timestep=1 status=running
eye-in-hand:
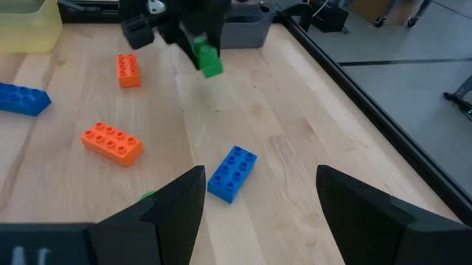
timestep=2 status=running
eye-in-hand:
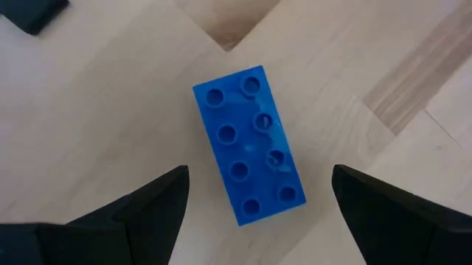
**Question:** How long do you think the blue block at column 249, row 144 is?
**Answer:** around 6.3 cm

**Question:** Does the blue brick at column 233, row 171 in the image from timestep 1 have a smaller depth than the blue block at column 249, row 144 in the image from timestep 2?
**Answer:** no

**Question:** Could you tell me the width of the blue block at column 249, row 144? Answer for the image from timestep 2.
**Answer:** around 3.2 cm

